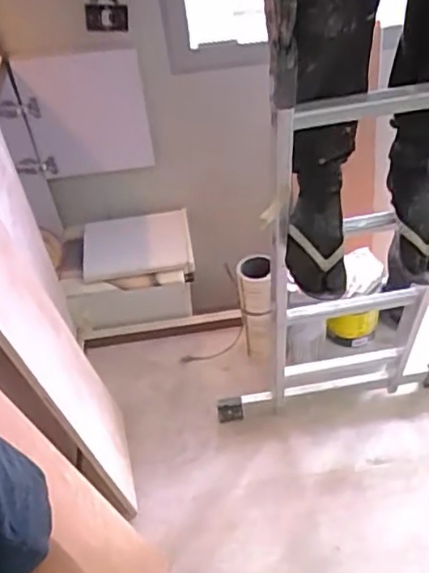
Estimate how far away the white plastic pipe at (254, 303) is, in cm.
193.6
